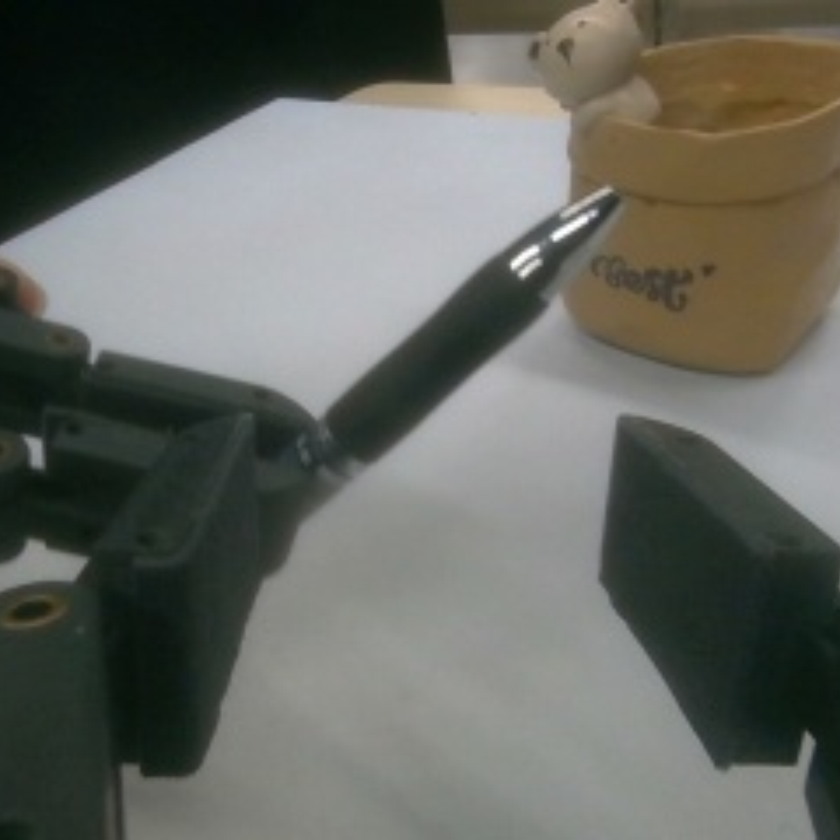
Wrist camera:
[request] Tell me how far it is between the tan bear pot @ (x=705, y=288) and the black pen @ (x=498, y=302). [inches] Just the number.
[reply] 5.2
[request] Next: the black pen or the tan bear pot, which is closer to the camera?
[reply] black pen
[request] What is the real-world size of the black pen at its longest, in inches? Just the number.
[reply] 2.3
